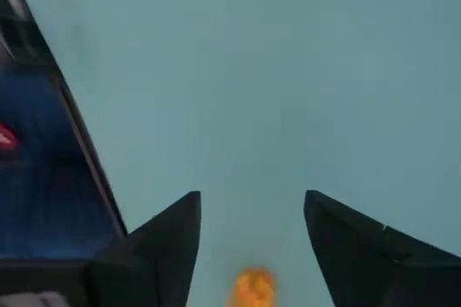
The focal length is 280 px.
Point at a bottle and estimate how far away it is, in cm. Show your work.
Position in the image: (251, 288)
Opposite edges: (233, 287), (275, 287)
Span in the image = 275 - 233 = 42 px
Physical span ≈ 3.8 cm
Depth = focal length × physical span / span in the image = 280 × 3.8 / 42 = 25.3 cm
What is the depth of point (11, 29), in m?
0.229
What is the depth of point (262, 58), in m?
0.213
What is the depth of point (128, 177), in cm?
26.3
